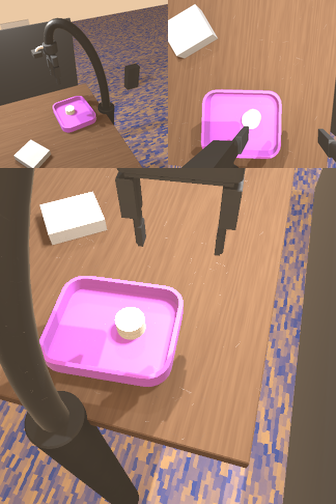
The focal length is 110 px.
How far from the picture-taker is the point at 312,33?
1.022 feet

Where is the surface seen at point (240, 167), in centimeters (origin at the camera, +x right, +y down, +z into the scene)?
(-3.1, 25.4, 35.6)

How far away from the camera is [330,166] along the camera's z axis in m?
1.02

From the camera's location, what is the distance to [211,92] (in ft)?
1.14

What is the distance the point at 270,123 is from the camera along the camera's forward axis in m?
0.33

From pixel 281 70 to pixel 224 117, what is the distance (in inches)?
8.87

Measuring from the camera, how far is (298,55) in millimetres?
320

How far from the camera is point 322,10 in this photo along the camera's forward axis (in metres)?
0.30

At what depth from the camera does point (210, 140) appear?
37.5 centimetres

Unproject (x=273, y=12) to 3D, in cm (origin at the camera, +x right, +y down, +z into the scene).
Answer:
(6.9, -22.2, 34.0)

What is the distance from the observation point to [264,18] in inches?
13.62

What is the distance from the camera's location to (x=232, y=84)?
0.37m

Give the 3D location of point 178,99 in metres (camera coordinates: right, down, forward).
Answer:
(-0.219, 0.049, 0.404)
